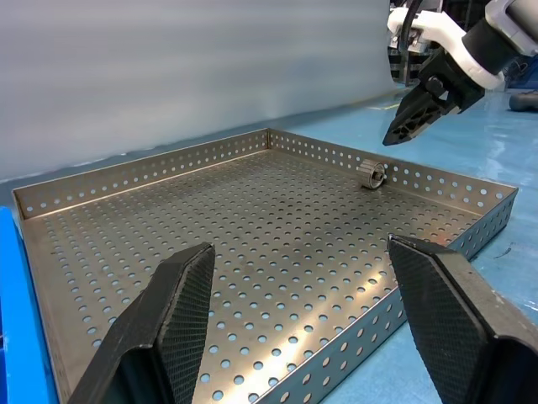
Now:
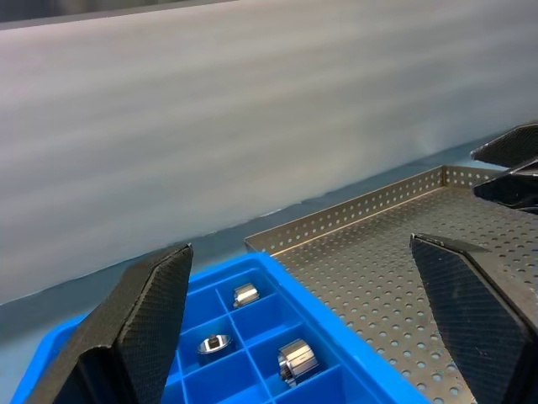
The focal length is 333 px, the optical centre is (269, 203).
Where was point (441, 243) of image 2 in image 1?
on the gripper
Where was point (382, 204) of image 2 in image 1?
[198, 161]
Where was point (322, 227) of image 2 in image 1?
[125, 181]
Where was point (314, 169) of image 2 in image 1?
[141, 119]
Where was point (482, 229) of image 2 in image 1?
[275, 190]
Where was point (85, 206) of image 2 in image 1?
out of view
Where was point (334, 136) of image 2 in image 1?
[167, 85]
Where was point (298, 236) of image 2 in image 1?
[93, 189]
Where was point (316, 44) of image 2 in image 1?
out of view
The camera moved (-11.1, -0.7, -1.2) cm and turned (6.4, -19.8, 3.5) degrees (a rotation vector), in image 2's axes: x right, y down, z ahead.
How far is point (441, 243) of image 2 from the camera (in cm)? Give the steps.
In image 1: it moves with the camera, so can't triangulate
Depth by eye: about 8.7 cm
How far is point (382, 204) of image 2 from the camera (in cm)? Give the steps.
In image 1: (198, 161)
Lens distortion: small
Corrected for the turn = (198, 161) rotated by (-6.4, 19.8, -3.5) degrees = (313, 200)
Parallax in x = 313 - 382 = -69 px
Pixels from centre = 313 - 269 = 44 px
Depth = (focal length * move right - pixels from centre * move ahead) / parallax = (333 * (-11.1) - 44 * (-1.2)) / (-69) = (-3696.3 - (-52.8)) / (-69) = -3643.5 / (-69) = 52.8 cm
